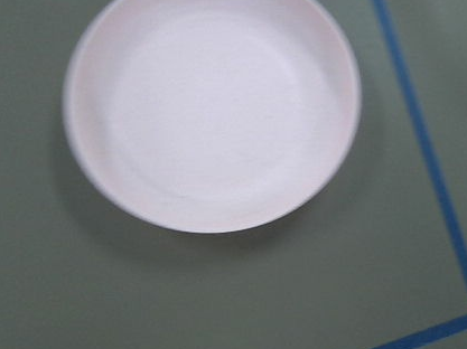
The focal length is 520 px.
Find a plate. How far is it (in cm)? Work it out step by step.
Location: (214, 100)
Opposite edges: (64, 98), (360, 98)
Size in the image = 360 - 64 = 296 px
True size: about 20.2 cm
Depth = focal length * true size / size in the image = 520 * 20.2 / 296 = 35.5 cm
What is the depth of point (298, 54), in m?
0.390
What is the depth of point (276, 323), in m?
0.353
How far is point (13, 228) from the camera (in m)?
0.340
